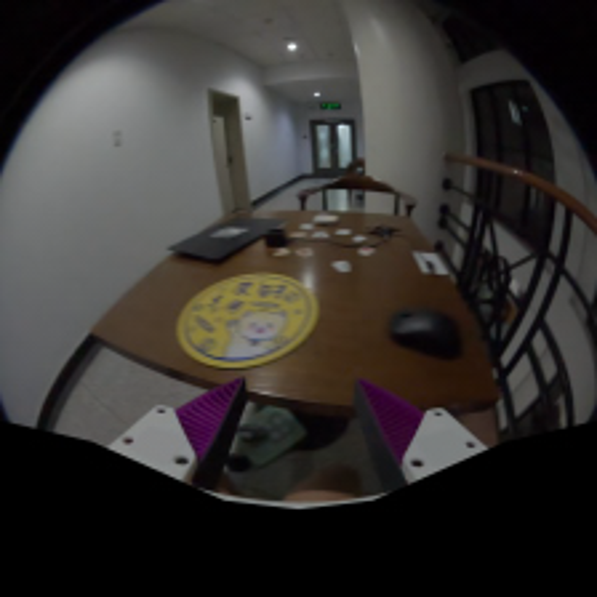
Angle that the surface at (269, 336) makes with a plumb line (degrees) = 90
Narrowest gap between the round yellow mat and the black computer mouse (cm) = 10.4
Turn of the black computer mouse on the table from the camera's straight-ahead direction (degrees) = 64
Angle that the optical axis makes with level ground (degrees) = 35
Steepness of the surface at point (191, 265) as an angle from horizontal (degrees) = 0
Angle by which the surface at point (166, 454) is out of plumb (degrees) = 60
